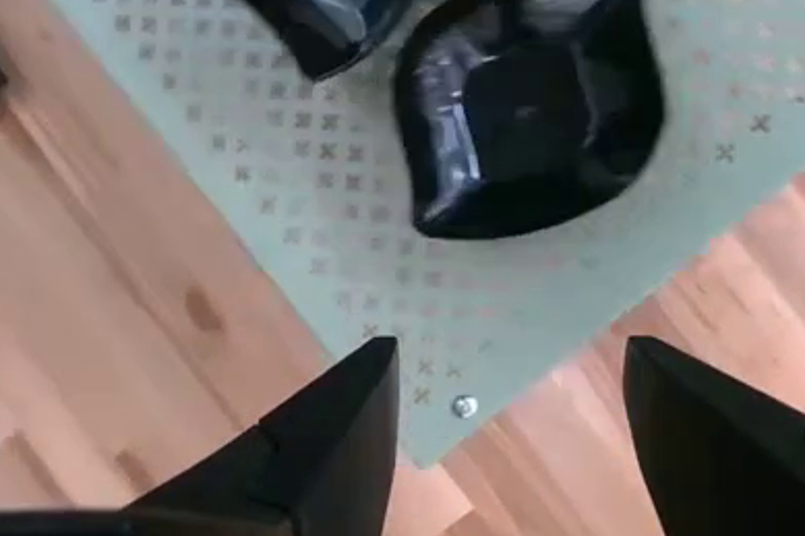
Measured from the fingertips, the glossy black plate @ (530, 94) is 0.13 m away.
